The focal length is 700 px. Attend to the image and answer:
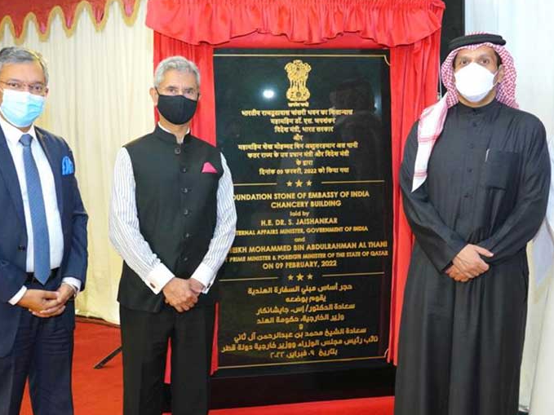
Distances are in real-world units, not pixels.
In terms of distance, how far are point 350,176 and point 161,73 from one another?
1200mm

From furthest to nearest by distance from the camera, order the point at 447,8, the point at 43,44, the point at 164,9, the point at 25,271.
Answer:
the point at 43,44
the point at 447,8
the point at 164,9
the point at 25,271

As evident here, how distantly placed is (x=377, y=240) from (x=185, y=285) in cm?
127

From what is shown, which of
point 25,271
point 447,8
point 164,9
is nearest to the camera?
point 25,271

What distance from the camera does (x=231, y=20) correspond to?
11.0 ft

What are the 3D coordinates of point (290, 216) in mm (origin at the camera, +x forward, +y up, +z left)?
(3543, -46, -67)

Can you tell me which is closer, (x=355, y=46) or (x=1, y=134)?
(x=1, y=134)

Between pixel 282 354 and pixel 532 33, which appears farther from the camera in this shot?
pixel 532 33

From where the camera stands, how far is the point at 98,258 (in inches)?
257

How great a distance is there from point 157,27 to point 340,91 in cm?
95

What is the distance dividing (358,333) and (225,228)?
114 centimetres

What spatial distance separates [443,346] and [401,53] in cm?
153

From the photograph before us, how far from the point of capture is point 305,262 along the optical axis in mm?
3577

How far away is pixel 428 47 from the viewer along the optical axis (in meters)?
3.55

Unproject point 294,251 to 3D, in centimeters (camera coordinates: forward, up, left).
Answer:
(356, -22, -9)

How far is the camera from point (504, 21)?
169 inches

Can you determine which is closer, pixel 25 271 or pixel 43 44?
pixel 25 271

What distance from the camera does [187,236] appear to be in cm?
278

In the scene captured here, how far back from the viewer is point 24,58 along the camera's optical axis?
2.56m

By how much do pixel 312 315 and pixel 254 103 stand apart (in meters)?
1.12

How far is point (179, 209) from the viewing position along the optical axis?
2777 millimetres

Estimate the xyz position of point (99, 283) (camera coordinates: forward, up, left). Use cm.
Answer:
(656, -70, 164)

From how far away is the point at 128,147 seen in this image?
2.81 metres
